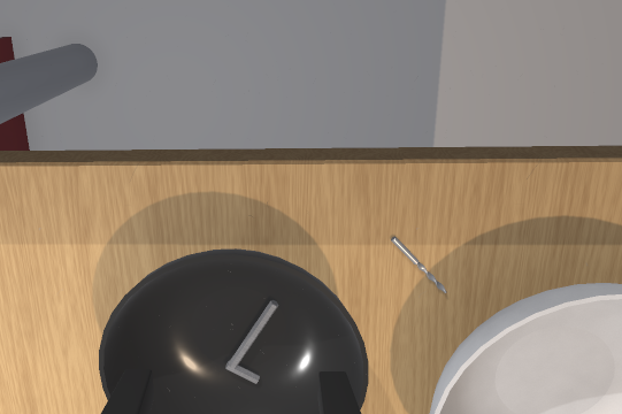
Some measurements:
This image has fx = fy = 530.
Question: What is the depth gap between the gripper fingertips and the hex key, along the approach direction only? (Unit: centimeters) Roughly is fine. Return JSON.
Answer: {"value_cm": 19}

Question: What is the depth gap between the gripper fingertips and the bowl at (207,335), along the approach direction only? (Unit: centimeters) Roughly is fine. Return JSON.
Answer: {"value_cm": 19}

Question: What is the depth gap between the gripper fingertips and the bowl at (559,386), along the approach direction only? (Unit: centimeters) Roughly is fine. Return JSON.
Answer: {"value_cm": 19}

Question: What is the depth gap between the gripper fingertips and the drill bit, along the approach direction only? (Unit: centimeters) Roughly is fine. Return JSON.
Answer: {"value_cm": 19}

